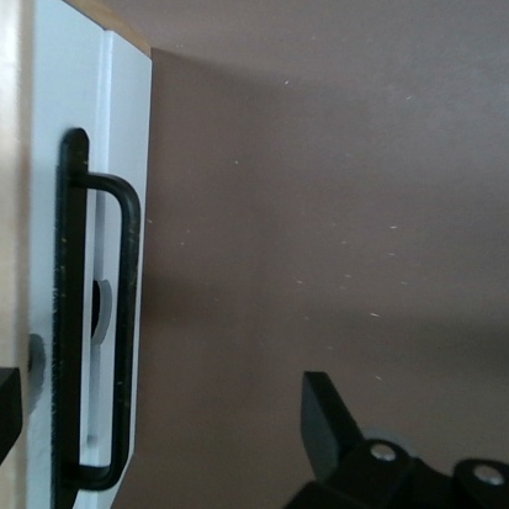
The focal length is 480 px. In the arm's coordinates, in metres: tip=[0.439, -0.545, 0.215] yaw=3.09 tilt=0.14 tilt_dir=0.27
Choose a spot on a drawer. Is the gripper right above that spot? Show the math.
Drawer: at (102, 274)
Spot straight below the gripper: (215, 258)
Gap right in the image ≈ -0.047 m
Gap up in the image ≈ 0.024 m (measured parallel to the ground, though from here the point appears below the landing spot)
Image right, in the arm's axes = (cos(yaw), sin(yaw)) = (cos(3.09), sin(3.09)) = (-0.999, 0.052)
Image up, in the arm's axes = (-sin(yaw), cos(yaw)) = (-0.052, -0.999)
Move = gap right × image right + gap up × image up = -0.047 × (-0.999, 0.052) + 0.024 × (-0.052, -0.999) = (0.046, -0.026) m
Goal = tip + move = (0.439, -0.545) + (0.046, -0.026) = (0.485, -0.571) m
Distance to move = √(0.046² + (-0.026)²) = 0.053 m
Lined up (within 0.02 m)? 0.053 ≥ 0.02, so no
